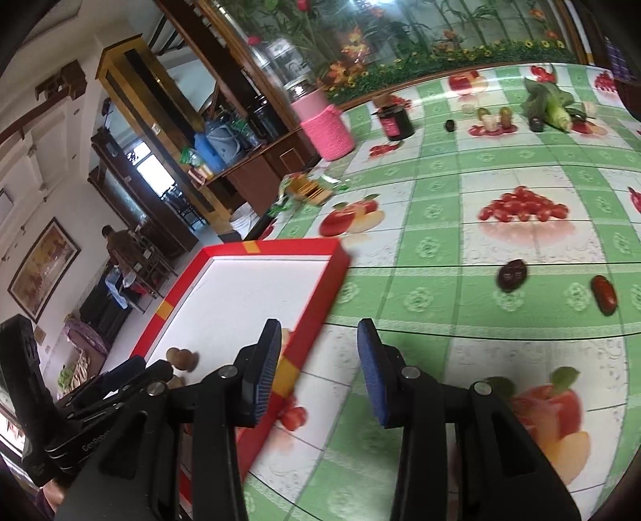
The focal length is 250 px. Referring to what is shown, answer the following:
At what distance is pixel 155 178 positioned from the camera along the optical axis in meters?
3.54

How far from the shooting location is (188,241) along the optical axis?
341.6 cm

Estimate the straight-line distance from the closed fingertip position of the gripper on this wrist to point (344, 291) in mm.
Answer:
90

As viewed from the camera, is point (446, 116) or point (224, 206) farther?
point (224, 206)

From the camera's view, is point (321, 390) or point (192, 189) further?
point (192, 189)

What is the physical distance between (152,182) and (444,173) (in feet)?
15.38

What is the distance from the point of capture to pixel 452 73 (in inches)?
29.57

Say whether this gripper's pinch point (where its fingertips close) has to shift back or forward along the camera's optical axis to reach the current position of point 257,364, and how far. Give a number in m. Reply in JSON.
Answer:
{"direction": "back", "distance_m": 0.048}

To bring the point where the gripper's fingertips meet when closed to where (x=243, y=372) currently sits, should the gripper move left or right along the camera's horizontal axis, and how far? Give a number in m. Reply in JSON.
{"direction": "left", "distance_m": 0.027}

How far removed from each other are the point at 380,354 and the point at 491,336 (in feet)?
0.29

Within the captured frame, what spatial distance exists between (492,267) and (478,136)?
25.4cm

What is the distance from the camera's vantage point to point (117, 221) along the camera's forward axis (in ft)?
11.59

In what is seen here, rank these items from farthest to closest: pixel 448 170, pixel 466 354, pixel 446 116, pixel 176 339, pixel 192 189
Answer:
pixel 192 189 > pixel 446 116 > pixel 176 339 > pixel 448 170 > pixel 466 354

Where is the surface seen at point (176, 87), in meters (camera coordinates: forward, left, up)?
(1.528, 1.277, 1.599)

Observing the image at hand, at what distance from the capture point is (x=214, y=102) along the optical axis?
1.57 meters

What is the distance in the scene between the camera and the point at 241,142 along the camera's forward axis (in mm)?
1439

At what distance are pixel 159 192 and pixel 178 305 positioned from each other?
4.31m

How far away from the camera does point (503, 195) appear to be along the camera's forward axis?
18.2cm

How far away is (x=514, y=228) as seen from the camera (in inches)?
6.10

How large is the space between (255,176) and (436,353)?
1592mm

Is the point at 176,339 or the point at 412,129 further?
the point at 412,129

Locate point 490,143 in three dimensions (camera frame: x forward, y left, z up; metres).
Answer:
(0.245, -0.237, 0.165)

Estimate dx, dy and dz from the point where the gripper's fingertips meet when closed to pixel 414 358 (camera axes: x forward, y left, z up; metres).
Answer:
(0.011, -0.060, -0.023)

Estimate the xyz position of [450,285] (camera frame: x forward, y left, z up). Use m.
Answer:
(0.162, -0.097, -0.016)

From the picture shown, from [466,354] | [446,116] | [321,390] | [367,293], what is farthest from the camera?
[446,116]

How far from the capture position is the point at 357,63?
929mm

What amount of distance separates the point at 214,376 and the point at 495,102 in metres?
0.58
